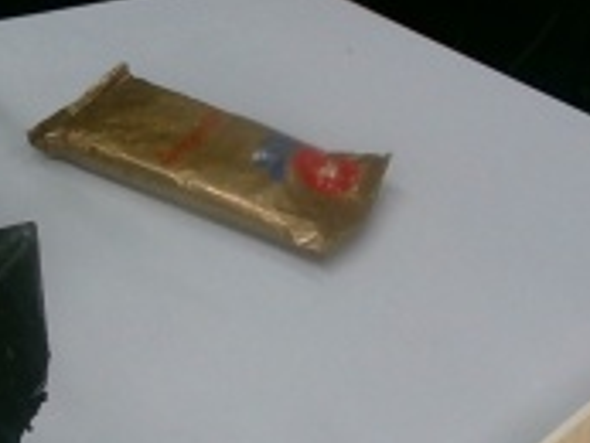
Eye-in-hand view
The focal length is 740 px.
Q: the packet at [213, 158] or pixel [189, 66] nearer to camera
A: the packet at [213, 158]
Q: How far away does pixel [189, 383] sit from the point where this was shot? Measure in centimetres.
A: 31.0 centimetres
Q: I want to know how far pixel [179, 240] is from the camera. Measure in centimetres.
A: 38.8 centimetres
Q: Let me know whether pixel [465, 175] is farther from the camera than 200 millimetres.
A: yes
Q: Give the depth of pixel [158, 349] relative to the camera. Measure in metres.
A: 0.323 metres
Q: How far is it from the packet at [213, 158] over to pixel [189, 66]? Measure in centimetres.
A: 17.2 centimetres
